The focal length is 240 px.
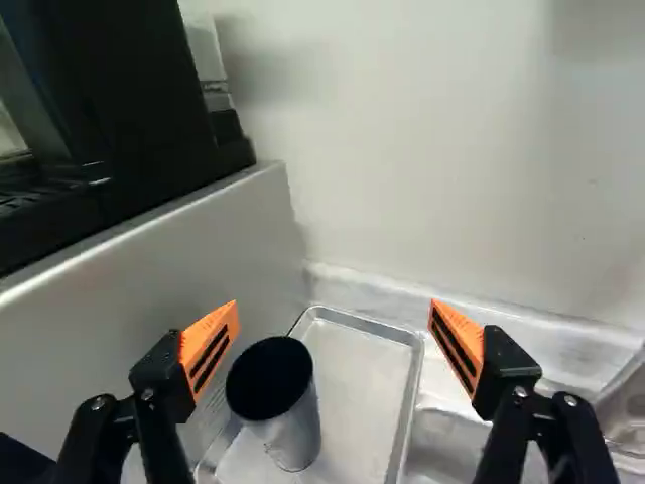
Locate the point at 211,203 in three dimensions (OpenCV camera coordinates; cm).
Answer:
(-12.6, -5.1, 25.2)

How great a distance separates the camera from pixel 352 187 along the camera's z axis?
40.2 centimetres

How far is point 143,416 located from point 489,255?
1.389 feet

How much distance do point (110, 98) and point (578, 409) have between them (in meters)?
0.34

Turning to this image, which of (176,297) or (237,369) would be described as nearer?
(176,297)

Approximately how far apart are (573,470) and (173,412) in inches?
6.22

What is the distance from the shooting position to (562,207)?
0.30m

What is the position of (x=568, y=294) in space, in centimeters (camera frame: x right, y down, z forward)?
(35.0, 6.3, 35.0)

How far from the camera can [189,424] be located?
0.27 m

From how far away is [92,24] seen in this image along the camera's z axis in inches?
6.51

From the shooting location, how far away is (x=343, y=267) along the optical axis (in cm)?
50.2

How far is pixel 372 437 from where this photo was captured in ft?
1.09

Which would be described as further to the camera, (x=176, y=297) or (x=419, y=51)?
(x=419, y=51)

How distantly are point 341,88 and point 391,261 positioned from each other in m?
0.29

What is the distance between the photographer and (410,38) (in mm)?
273

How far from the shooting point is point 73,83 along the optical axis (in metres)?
0.16
